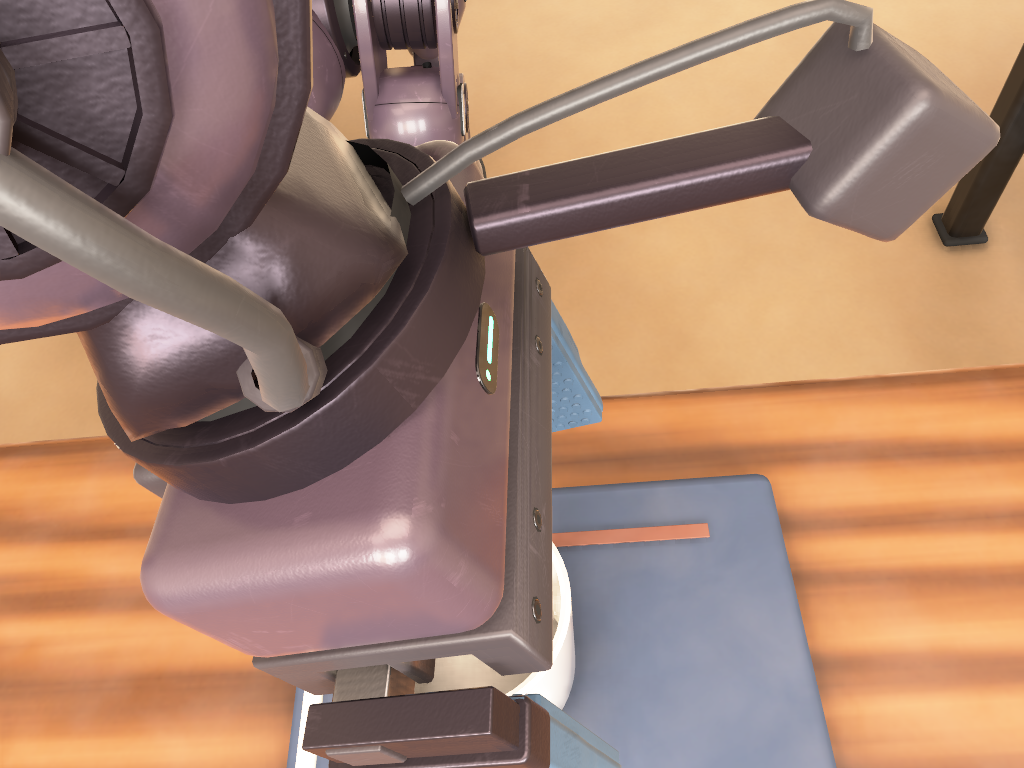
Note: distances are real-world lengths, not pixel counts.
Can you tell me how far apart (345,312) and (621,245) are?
1.100m

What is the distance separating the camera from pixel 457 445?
4.85 inches

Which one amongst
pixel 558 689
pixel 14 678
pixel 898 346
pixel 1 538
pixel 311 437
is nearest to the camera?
pixel 311 437

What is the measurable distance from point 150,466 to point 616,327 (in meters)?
0.997

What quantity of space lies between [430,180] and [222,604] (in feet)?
0.235

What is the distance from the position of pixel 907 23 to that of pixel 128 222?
1632 millimetres

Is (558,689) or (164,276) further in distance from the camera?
(558,689)

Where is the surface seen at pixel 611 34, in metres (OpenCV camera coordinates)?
(0.184, -0.648, 1.468)

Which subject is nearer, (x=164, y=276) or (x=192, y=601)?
(x=164, y=276)

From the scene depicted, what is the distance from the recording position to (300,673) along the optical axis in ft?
0.483

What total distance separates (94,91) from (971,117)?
11.3 centimetres

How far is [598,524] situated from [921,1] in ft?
4.686

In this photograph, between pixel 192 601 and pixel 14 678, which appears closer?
pixel 192 601

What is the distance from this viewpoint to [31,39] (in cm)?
6.6

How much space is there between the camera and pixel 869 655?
407 mm

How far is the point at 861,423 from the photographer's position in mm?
481

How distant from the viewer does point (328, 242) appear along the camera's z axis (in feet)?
0.332

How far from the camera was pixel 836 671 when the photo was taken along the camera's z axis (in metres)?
0.404

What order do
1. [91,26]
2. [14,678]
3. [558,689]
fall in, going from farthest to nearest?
[14,678], [558,689], [91,26]

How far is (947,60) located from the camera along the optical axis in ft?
4.352

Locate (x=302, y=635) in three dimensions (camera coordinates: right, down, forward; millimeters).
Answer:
(-34, 41, 129)

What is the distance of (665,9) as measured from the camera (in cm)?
149.3

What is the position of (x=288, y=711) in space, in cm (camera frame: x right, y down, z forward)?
(-11.9, 17.5, 42.2)
